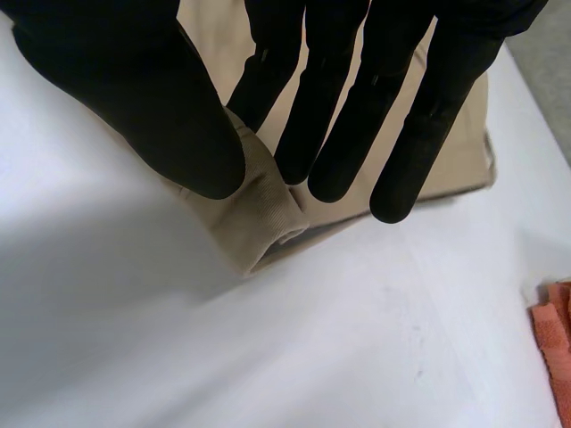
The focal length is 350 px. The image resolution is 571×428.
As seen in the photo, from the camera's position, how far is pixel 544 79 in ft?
2.120

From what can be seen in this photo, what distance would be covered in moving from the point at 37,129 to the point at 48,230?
0.187 feet

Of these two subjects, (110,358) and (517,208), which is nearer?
(110,358)

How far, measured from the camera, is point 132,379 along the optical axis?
0.175 meters

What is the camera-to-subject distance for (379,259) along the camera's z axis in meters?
0.294

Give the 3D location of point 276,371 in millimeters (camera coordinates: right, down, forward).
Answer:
(-4, 98, 214)

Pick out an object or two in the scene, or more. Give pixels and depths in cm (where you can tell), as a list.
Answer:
- orange cloth (553, 339): 36.5 cm
- tan cloth (268, 209)

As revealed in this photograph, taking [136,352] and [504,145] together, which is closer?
[136,352]

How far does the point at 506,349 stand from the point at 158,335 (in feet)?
1.115

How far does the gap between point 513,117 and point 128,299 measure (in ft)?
2.063

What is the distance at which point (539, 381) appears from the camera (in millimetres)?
361

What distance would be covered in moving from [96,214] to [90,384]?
0.279 feet

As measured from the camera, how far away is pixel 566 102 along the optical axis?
2.069 ft

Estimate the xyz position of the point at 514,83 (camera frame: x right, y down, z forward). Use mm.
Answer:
(420, -232, 630)

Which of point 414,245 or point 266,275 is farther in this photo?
point 414,245

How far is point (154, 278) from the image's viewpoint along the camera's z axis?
195 mm

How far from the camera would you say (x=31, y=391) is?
0.154 metres

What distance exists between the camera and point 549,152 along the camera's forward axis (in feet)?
2.010
